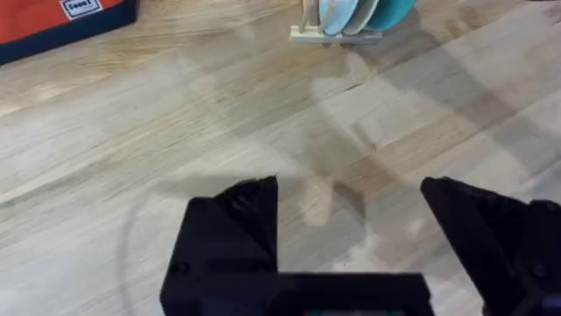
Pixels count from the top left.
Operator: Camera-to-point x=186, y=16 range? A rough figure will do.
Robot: 41 cm.
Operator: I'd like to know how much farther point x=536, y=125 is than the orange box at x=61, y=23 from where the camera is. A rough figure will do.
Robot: 11 cm.
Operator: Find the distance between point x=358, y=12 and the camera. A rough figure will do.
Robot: 37 cm.
